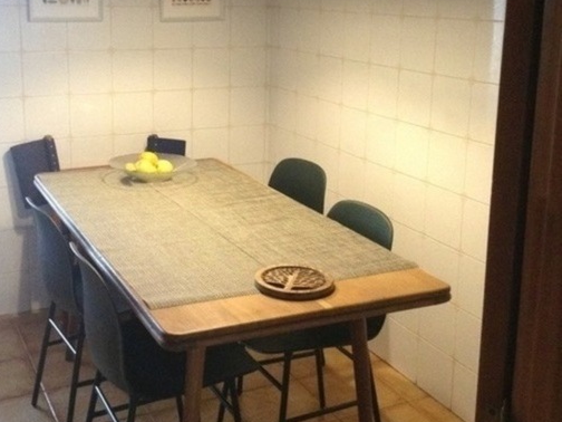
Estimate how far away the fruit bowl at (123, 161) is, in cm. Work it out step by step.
Endpoints: (109, 166), (194, 167)
Real size ≈ 33.0 cm
Apparent size = √((194 − 109)² + (167 − 166)²) = 85 px
Focal length ≈ 810 px
Depth = focal length × real size / apparent size = 810 × 33.0 / 85 = 314.5 cm
